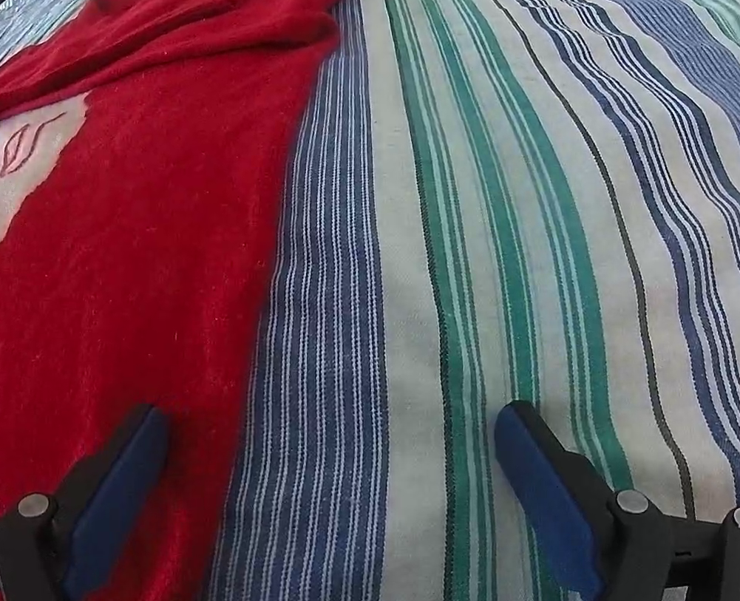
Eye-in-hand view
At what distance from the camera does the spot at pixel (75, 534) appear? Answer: About 58 millimeters.
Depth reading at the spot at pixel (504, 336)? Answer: About 113 millimeters.
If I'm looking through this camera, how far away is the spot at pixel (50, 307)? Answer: About 129 millimeters.
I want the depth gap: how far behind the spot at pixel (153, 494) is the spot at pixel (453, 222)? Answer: About 36 millimeters.
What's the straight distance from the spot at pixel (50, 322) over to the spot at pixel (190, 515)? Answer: About 84 millimeters.
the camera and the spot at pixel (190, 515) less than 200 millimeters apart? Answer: Yes.
